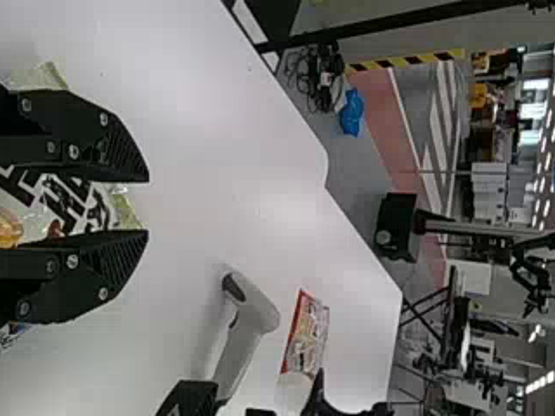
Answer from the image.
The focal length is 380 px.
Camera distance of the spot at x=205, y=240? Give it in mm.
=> 488
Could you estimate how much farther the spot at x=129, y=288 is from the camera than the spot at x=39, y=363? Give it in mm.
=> 75
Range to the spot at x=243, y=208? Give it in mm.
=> 556
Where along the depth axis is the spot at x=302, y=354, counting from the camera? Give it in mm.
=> 766
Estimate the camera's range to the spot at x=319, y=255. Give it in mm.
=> 808
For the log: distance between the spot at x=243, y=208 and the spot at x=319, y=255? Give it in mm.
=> 306
